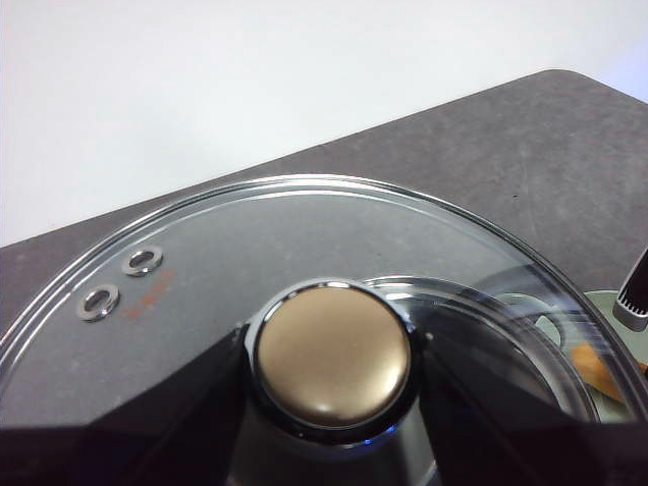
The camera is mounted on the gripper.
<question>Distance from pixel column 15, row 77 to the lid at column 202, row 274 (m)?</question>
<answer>0.567 m</answer>
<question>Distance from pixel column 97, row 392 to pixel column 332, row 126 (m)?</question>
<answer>0.730 m</answer>
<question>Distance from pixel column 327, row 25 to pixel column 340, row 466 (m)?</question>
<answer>0.725 m</answer>
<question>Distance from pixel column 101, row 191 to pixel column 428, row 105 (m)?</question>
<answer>0.600 m</answer>
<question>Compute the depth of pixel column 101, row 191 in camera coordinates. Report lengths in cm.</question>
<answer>71.4 cm</answer>
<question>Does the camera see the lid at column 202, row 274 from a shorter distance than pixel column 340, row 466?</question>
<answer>No</answer>
